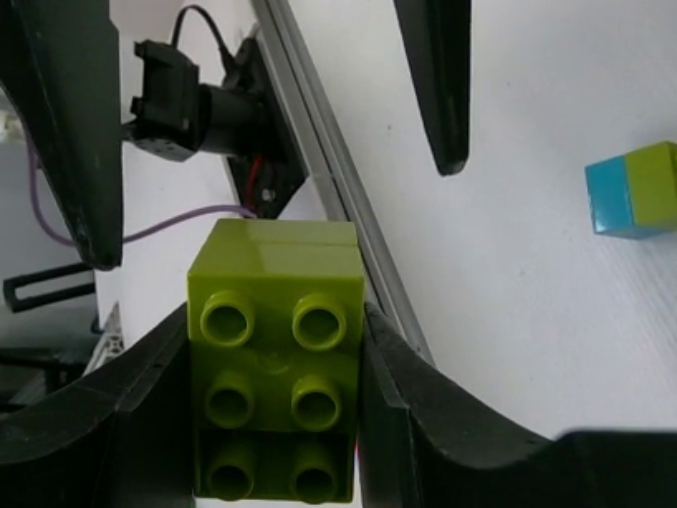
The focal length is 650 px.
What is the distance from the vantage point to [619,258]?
1.030 feet

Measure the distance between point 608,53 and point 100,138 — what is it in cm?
27.1

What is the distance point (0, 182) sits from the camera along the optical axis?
237.0 cm

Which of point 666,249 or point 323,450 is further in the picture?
point 666,249

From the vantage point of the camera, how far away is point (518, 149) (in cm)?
36.7

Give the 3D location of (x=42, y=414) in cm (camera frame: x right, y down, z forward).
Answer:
(-3.7, 2.0, 8.1)

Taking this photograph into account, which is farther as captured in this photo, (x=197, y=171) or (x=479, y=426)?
(x=197, y=171)

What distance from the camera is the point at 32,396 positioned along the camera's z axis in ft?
8.14

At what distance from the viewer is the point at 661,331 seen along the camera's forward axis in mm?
295

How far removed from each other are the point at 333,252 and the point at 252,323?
0.03 m

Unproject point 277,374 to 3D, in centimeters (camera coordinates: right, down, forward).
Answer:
(-1.1, 2.2, 11.8)

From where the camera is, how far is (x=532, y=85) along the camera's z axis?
362mm

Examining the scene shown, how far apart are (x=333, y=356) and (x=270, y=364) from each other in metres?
0.01

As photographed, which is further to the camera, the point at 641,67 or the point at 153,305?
the point at 153,305

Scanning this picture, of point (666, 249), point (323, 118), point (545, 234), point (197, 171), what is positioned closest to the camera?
point (666, 249)

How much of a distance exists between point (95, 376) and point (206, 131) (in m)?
0.49

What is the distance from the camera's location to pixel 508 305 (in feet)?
1.20

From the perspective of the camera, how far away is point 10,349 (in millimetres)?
2543

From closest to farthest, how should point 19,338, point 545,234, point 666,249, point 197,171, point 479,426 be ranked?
point 479,426
point 666,249
point 545,234
point 197,171
point 19,338

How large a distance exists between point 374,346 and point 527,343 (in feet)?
0.87

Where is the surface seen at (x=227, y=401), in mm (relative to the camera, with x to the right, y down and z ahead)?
(-20, 27, 120)

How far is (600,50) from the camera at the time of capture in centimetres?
32.8

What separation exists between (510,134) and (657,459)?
1.170 feet
